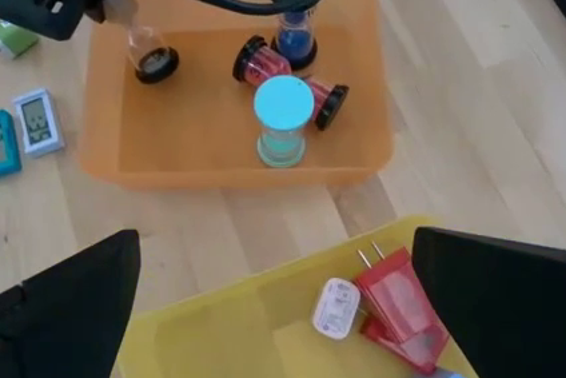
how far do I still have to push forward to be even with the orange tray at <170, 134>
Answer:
About 12.4 in.
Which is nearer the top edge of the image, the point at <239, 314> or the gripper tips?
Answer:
The gripper tips.
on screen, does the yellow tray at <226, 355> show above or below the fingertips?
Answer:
Below.
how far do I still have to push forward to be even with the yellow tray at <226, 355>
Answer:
About 7.5 in.
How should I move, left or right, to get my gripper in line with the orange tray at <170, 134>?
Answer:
Left.
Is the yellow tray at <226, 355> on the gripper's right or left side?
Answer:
Left.
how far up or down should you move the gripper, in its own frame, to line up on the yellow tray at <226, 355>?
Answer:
Down by 8.4 in.
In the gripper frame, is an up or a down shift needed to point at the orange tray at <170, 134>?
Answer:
Down.
